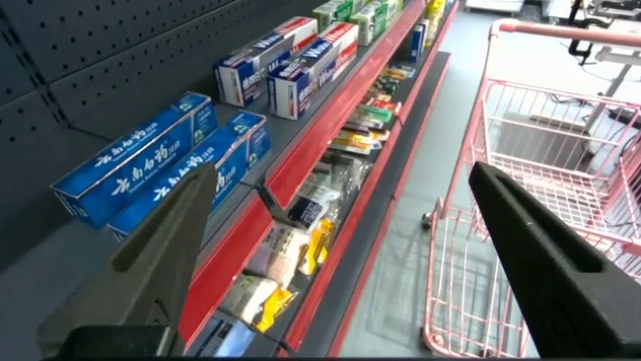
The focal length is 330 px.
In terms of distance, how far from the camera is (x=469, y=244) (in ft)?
4.613

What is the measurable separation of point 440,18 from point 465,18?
178.0 centimetres

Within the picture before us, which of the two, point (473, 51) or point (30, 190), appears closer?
point (30, 190)

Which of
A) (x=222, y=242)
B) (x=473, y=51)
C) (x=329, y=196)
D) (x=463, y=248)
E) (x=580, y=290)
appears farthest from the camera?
(x=473, y=51)

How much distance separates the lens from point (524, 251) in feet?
0.315

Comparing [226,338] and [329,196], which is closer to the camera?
[226,338]

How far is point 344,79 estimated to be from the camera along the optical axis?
1.746 feet

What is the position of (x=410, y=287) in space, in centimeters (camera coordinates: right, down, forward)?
(34.7, 41.0, 127.0)

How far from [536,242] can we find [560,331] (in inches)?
0.88

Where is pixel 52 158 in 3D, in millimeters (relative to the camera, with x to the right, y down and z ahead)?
(-328, -27, 410)

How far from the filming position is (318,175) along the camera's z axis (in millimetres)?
900

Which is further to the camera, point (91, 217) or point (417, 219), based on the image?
point (417, 219)

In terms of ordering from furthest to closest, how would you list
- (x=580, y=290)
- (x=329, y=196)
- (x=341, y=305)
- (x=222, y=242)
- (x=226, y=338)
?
(x=341, y=305) > (x=329, y=196) > (x=226, y=338) > (x=222, y=242) > (x=580, y=290)

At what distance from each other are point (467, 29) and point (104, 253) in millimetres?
3427

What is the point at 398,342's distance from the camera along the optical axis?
1.125 meters

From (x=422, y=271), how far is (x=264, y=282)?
0.831 m

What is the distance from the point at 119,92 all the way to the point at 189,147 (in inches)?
8.62

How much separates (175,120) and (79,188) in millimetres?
114

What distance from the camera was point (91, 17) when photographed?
1.494 feet

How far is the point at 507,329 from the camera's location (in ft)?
3.748

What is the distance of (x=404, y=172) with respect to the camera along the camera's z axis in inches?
59.66

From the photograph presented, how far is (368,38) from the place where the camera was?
0.623 m

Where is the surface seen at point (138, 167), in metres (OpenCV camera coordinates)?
(-0.180, -0.012, 0.333)
